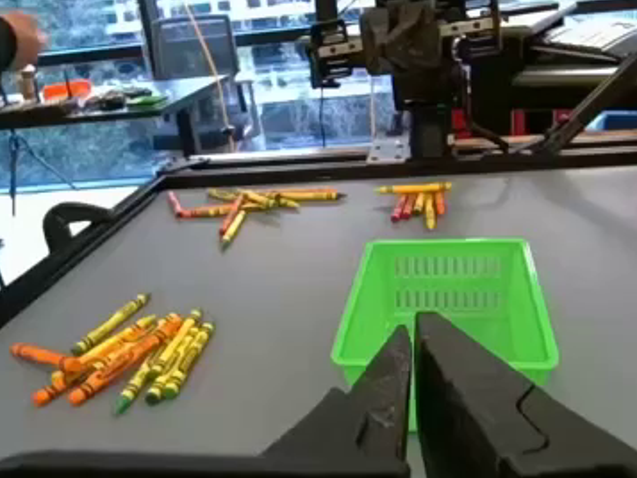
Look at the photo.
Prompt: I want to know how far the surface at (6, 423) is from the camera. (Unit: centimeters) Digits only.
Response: 36.9

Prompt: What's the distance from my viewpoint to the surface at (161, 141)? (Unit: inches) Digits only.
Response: 124.7

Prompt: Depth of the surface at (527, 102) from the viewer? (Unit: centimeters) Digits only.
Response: 99.0

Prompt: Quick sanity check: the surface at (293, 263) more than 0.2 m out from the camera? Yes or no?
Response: yes

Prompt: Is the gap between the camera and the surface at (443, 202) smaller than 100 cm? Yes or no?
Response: yes

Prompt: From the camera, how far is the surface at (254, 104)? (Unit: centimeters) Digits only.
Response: 344.7

